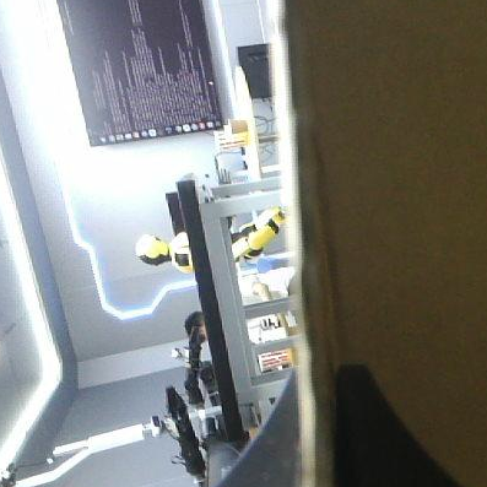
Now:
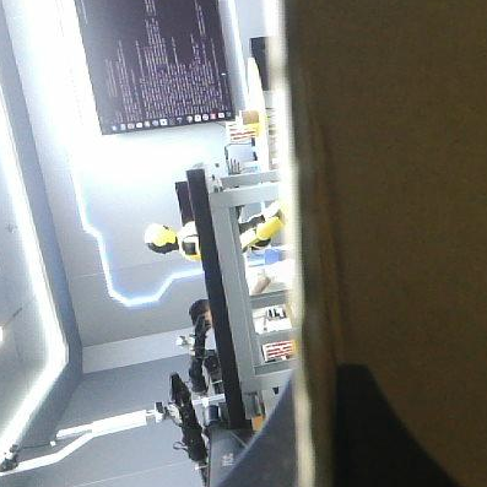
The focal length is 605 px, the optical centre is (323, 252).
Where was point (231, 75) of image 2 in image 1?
[218, 84]
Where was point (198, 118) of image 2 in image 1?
[187, 128]
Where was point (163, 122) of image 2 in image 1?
[152, 132]
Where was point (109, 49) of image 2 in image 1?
[96, 62]
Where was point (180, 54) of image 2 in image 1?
[167, 64]
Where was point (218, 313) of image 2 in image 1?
[213, 324]
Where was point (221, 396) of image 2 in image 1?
[217, 408]
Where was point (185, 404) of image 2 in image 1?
[182, 417]
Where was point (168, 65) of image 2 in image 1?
[155, 75]
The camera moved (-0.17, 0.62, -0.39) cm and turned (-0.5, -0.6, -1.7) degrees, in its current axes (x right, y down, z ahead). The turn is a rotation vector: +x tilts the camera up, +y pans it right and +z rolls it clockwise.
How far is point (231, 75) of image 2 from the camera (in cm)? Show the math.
Same point in image 1: (218, 84)
Lens distortion: small
Corrected for the turn = (218, 84) rotated by (0.5, 0.6, 1.7) degrees = (229, 76)
Parallax in x = 229 − 231 = -2 px, too small to triangulate
Depth ≈ 456.1 cm
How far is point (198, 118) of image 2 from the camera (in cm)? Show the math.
Same point in image 1: (187, 128)
Lens distortion: small
Corrected for the turn = (187, 128) rotated by (0.5, 0.6, 1.7) degrees = (197, 119)
Parallax in x = 197 − 198 = -1 px, too small to triangulate
Depth ≈ 457.1 cm
